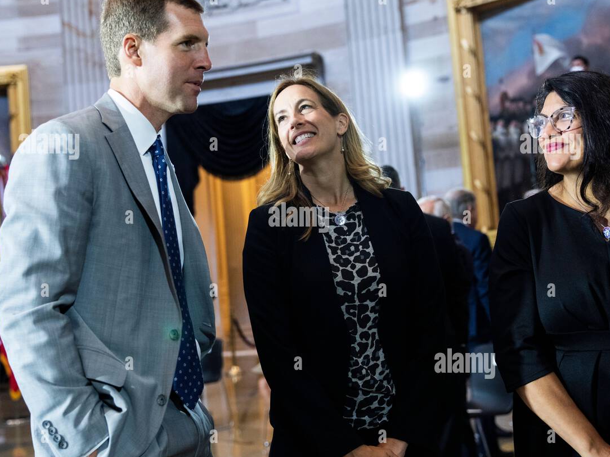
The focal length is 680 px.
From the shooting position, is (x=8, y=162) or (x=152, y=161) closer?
(x=152, y=161)

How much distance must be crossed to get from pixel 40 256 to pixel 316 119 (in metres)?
1.01

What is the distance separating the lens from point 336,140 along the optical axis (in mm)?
2340

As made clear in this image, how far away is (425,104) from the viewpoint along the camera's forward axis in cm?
885

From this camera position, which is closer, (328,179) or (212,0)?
(328,179)

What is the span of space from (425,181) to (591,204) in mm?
6852

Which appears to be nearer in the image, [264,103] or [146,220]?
[146,220]

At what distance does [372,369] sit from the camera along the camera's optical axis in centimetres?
212

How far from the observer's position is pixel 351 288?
2127 millimetres

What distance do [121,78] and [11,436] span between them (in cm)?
587

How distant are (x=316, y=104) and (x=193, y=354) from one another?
0.93 metres

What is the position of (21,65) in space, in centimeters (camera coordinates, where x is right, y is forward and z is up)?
(-429, 1036, 247)

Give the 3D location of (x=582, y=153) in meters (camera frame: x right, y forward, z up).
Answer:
(0.84, 2.07, 0.23)

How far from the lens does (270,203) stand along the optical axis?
226 cm

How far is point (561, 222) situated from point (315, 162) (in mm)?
799

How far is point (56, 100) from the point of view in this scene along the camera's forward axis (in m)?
10.2

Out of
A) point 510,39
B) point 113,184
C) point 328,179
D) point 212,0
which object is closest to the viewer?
point 113,184

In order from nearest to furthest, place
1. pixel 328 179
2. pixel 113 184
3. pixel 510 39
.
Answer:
1. pixel 113 184
2. pixel 328 179
3. pixel 510 39

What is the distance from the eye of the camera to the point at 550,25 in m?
8.10

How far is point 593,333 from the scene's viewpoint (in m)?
1.98

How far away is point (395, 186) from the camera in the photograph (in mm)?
4031

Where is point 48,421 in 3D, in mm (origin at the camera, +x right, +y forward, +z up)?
(-615, 1619, -462)

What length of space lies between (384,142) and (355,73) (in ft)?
3.63
